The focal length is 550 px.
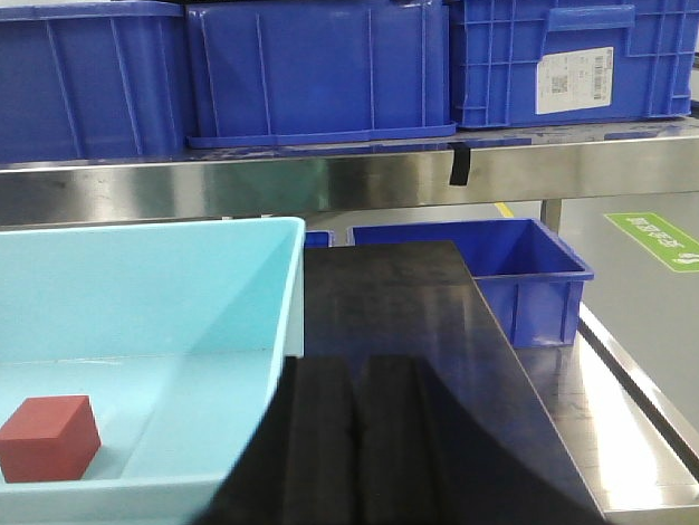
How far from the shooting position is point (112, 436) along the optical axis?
33.8cm

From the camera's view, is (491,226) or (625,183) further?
(491,226)

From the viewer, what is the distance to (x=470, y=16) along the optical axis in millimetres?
698

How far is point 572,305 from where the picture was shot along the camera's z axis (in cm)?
117.7

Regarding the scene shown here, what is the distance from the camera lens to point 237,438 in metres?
0.334

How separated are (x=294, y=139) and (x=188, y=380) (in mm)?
424

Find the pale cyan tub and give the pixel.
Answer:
(288,274)

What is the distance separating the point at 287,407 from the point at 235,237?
297 mm

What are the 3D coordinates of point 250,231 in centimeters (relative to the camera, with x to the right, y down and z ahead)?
(-6.9, -2.1, 38.3)

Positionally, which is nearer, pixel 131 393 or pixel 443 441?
pixel 443 441

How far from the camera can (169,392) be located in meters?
0.374

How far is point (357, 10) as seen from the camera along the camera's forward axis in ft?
2.281

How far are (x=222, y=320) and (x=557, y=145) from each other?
0.386 metres

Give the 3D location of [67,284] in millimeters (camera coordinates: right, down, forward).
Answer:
(-198, 15, 392)

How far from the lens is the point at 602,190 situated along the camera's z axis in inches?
23.29

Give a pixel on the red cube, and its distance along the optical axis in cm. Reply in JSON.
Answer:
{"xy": [47, 439], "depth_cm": 27.6}

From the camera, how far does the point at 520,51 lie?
0.721 m

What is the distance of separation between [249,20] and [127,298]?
0.450 metres
